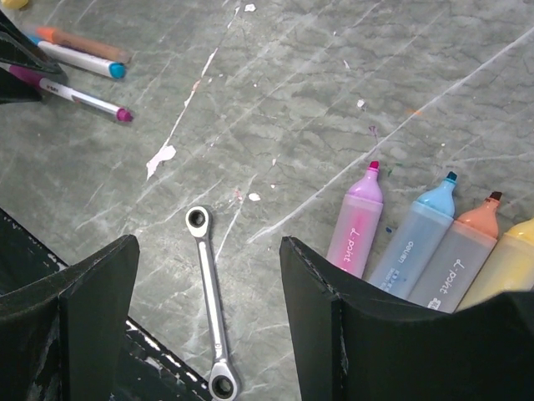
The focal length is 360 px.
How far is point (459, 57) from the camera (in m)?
0.222
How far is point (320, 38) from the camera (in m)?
0.251
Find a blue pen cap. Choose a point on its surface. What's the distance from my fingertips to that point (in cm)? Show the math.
Where the fingertips would meet: pixel (209, 244), depth ≈ 14.9 cm
Blue pen cap: pixel (436, 198), depth ≈ 21.0 cm
Ahead = object depth − fingertip depth = 21.0 − 14.9 = 6.1 cm
Right of the fingertips ≈ 13.1 cm
Down from the fingertips ≈ -1.9 cm
Straight-line distance = √(ahead² + right² + down²) = √(6.1² + 13.1² + (-1.9)²) = 14.6 cm
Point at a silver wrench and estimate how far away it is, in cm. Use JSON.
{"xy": [198, 219], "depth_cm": 27.3}
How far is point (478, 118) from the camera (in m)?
0.216
